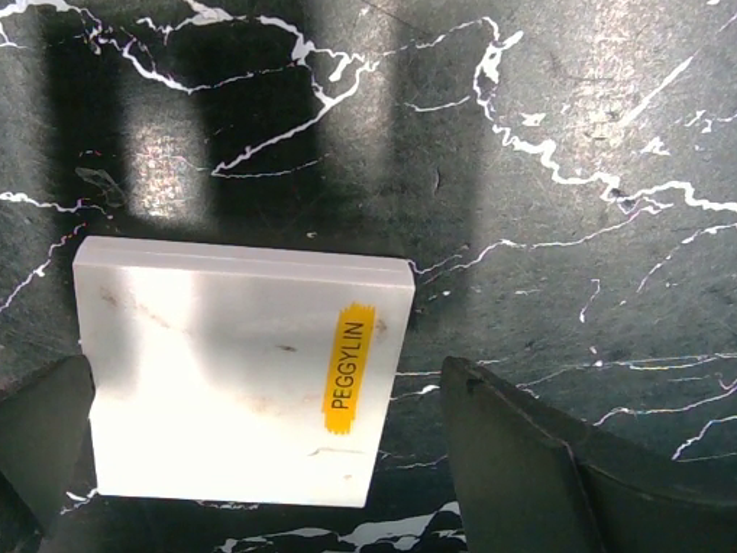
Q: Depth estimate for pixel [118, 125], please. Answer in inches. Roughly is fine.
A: 5 inches.
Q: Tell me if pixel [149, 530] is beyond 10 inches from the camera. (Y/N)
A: N.
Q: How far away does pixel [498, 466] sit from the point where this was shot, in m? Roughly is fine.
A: 0.11 metres.
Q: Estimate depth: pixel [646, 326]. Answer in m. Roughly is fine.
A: 0.17 metres.
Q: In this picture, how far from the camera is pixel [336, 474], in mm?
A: 171 millimetres.
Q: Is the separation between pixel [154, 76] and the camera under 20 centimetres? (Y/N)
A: Y.
